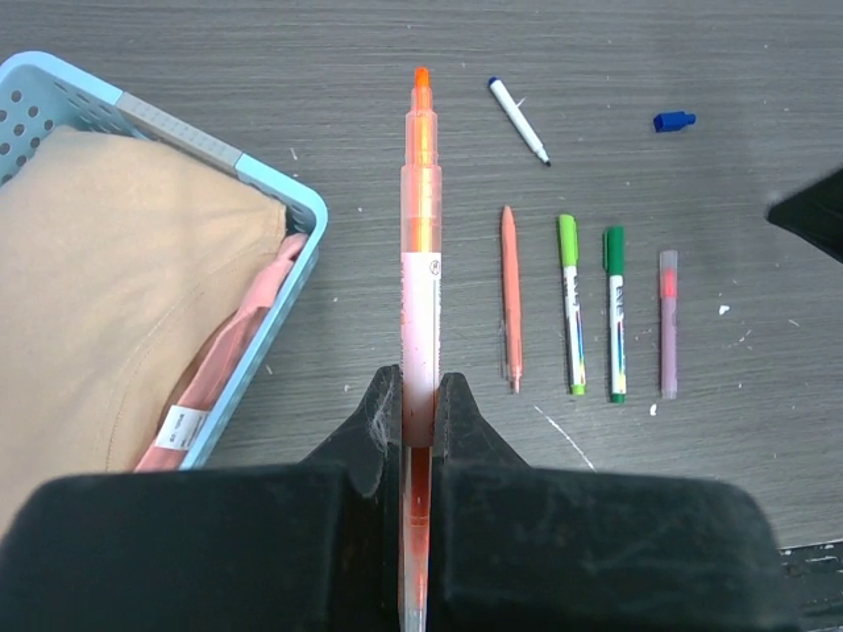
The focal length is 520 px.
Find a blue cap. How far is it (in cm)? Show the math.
Position in the image: (668, 121)
Opposite edges: (653, 123), (695, 118)
Size in the image = √((695 - 653)² + (123 - 118)²) = 42 px
True size ≈ 3.6 cm
Distance from the camera = focal length · true size / size in the image = 520 · 3.6 / 42 = 44.6 cm
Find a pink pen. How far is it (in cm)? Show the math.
Position in the image: (668, 260)
Opposite edges: (669, 250), (669, 398)
Size in the image = 398 - 250 = 148 px
True size ≈ 11.9 cm
Distance from the camera = focal length · true size / size in the image = 520 · 11.9 / 148 = 41.8 cm
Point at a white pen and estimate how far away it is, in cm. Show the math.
Position in the image: (495, 84)
Opposite edges: (491, 78), (547, 164)
Size in the image = √((547 - 491)² + (164 - 78)²) = 103 px
True size ≈ 8.4 cm
Distance from the camera = focal length · true size / size in the image = 520 · 8.4 / 103 = 42.4 cm
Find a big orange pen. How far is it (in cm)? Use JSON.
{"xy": [419, 174], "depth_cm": 12.8}
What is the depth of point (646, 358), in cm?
40.8
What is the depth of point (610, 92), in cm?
44.3
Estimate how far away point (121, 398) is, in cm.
27.9
